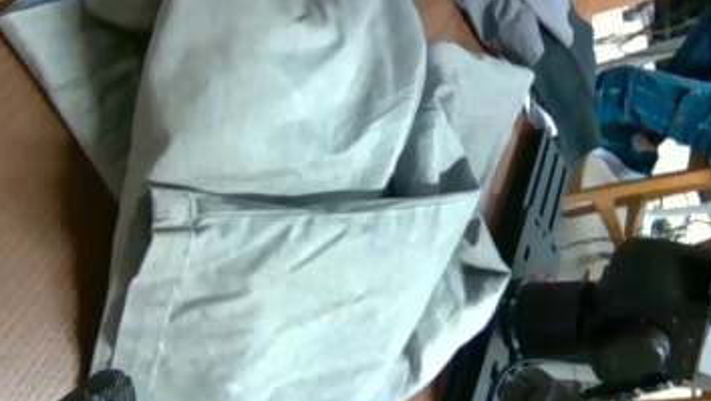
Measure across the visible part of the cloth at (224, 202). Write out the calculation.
Actual size ≈ 30.0 cm
Edges: (13, 8), (422, 385)
Size in pixels = √((422 − 13)² + (385 − 8)²) = 556 px
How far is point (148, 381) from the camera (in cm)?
28.9
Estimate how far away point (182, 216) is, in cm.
27.2
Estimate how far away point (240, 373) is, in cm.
30.0
